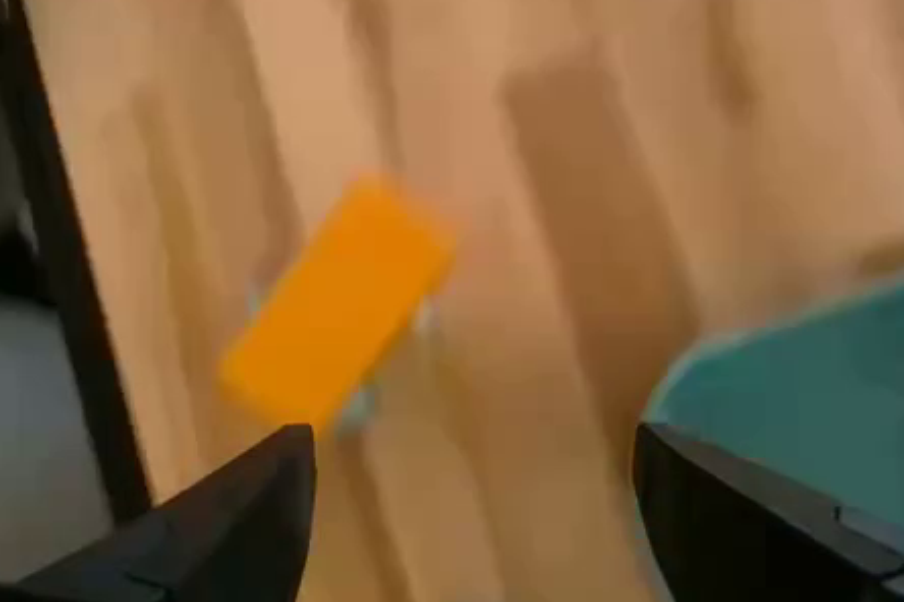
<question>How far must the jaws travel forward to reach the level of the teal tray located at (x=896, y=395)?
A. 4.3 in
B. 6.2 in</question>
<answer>A.</answer>
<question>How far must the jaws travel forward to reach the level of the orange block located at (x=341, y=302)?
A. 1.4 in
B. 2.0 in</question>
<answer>B.</answer>
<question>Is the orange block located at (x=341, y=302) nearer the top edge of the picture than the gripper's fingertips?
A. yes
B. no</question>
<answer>A.</answer>
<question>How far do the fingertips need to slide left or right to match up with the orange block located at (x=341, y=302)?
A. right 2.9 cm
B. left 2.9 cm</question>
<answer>B.</answer>
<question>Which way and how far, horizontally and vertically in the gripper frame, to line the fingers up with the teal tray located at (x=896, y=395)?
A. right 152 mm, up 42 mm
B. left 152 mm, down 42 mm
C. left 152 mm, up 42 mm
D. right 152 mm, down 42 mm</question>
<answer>D.</answer>
